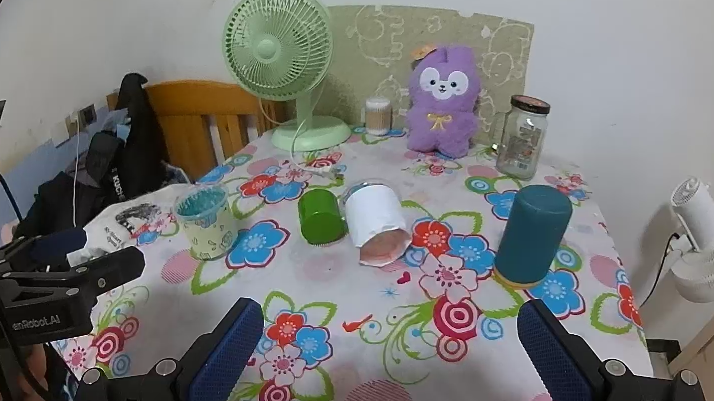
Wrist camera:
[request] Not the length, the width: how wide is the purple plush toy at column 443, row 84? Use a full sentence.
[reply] Width-wise, the purple plush toy at column 443, row 84 comes in at 4.9 inches.
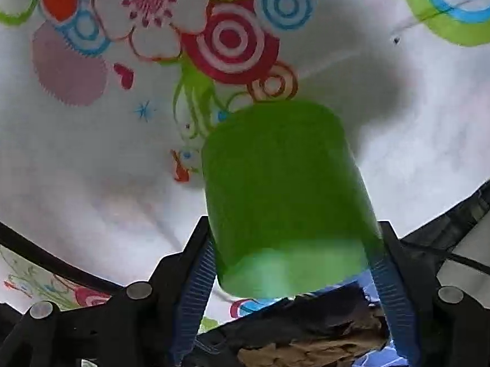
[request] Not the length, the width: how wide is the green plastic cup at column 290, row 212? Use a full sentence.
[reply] Width-wise, the green plastic cup at column 290, row 212 comes in at 1.9 inches.
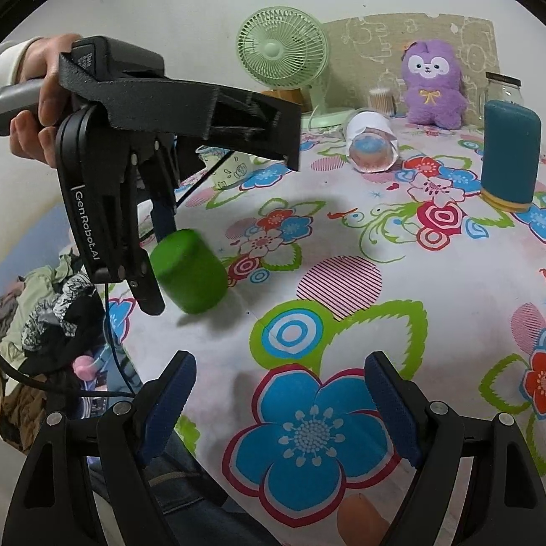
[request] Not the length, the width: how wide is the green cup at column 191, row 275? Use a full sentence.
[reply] Width-wise, the green cup at column 191, row 275 comes in at 1.8 inches.
